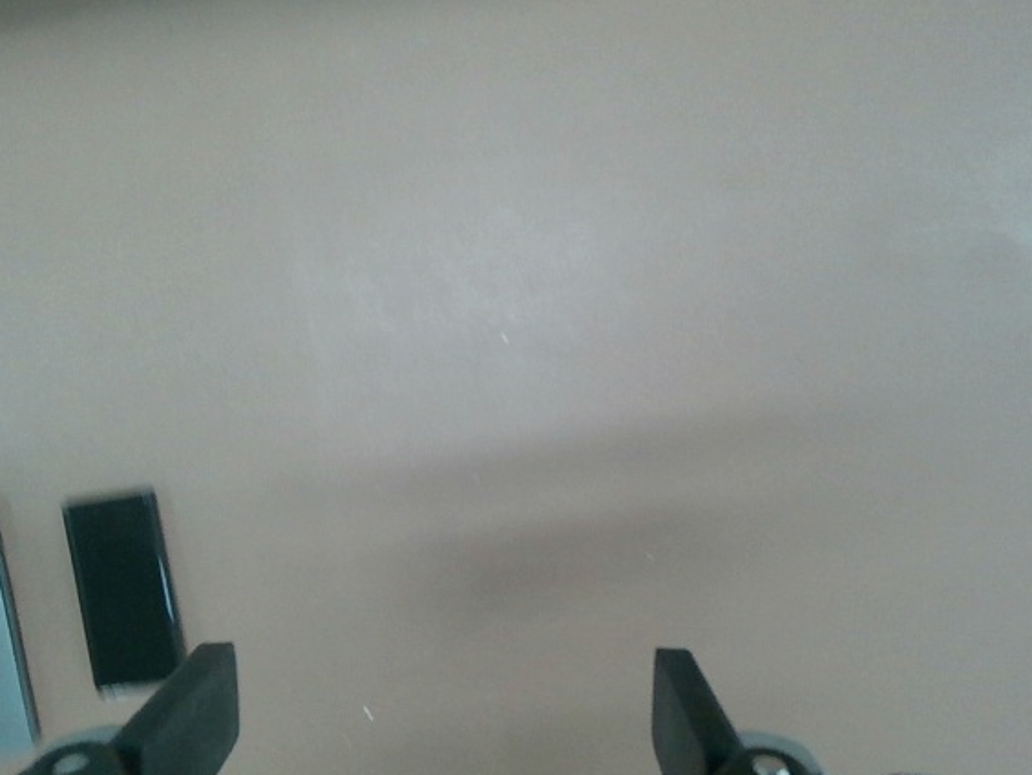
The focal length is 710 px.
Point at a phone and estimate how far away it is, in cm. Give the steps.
Position in the image: (115, 530)
Edge pixels: (108, 495), (143, 684)
Size in pixels = sqrt((143 - 108)^2 + (684 - 495)^2) = 192 px
Real size ≈ 15.5 cm
Distance from the camera = focal length * real size / size in pixels = 710 * 15.5 / 192 = 57.3 cm
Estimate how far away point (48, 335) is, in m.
0.55
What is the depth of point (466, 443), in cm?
54.5
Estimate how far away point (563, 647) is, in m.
0.56
